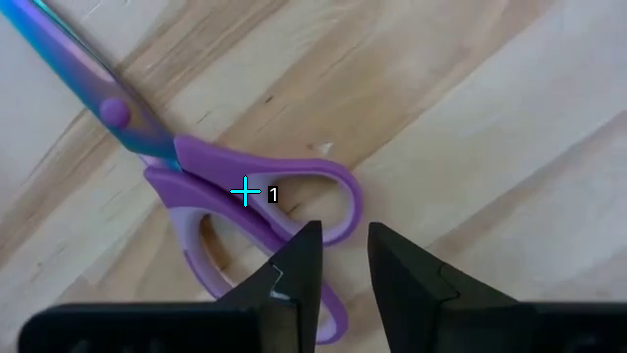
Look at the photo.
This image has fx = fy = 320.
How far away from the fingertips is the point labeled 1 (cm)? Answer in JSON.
{"value_cm": 5}
